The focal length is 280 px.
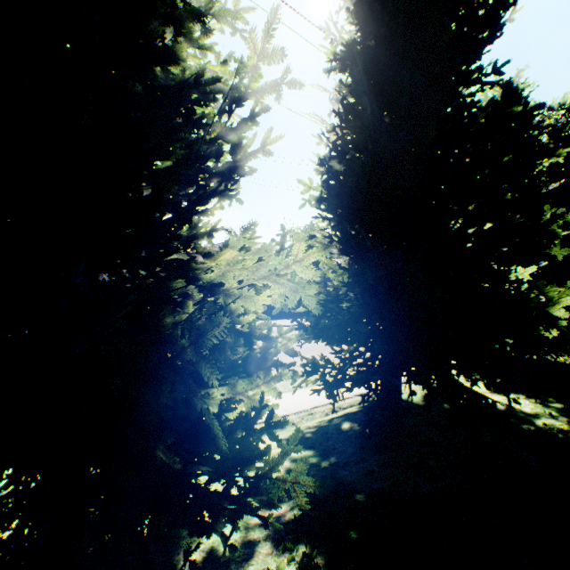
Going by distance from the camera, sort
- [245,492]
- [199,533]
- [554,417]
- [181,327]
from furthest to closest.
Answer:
[554,417] → [199,533] → [245,492] → [181,327]

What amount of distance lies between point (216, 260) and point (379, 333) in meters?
4.70

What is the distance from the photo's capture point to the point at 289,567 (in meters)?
2.65

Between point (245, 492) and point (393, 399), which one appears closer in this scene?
point (245, 492)

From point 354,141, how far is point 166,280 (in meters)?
4.81

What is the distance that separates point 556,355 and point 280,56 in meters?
10.0

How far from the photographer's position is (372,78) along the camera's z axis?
5.54 m

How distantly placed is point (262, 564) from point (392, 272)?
12.6ft

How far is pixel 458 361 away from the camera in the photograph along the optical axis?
14.3ft

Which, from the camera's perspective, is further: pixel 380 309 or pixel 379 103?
pixel 379 103

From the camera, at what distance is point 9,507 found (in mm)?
1575

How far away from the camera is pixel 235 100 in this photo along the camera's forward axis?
255 centimetres

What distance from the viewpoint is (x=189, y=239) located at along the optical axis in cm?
349

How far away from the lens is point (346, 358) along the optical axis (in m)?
5.40

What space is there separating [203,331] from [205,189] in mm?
2514

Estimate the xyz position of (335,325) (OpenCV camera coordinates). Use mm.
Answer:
(1025, 825, 5805)

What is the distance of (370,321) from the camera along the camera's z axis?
16.1 feet

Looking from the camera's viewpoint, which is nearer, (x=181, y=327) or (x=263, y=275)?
(x=181, y=327)

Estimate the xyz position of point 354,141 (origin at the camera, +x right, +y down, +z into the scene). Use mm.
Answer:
(1382, -2880, 5707)

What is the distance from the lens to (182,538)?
1480 mm

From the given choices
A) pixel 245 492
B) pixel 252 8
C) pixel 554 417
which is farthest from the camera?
pixel 554 417

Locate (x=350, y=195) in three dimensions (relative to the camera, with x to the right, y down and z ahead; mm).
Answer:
(1151, -1574, 5012)

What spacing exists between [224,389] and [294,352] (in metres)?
1.27
